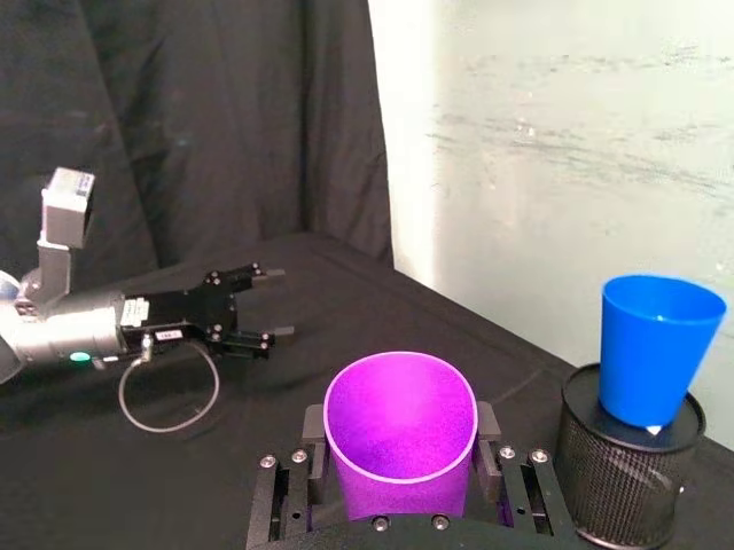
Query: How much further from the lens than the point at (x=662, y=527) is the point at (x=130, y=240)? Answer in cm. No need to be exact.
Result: 47 centimetres
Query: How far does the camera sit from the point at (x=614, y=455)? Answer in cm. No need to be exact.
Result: 28 centimetres
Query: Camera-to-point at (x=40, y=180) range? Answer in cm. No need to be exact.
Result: 67 centimetres
